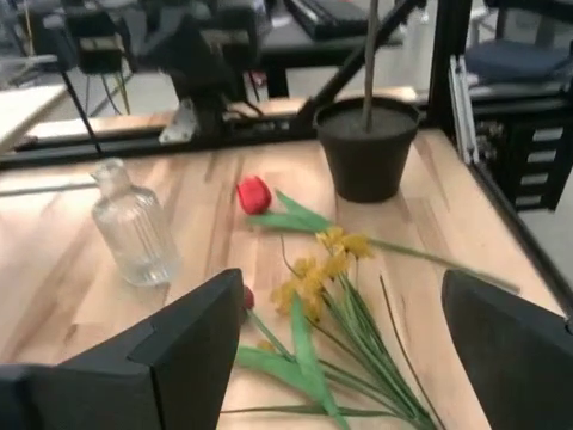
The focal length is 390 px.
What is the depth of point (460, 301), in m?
0.095
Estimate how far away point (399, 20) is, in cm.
50.3
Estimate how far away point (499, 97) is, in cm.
62.2
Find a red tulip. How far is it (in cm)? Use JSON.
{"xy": [253, 195], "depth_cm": 46.2}
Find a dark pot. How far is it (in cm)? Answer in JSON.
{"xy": [368, 149], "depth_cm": 41.7}
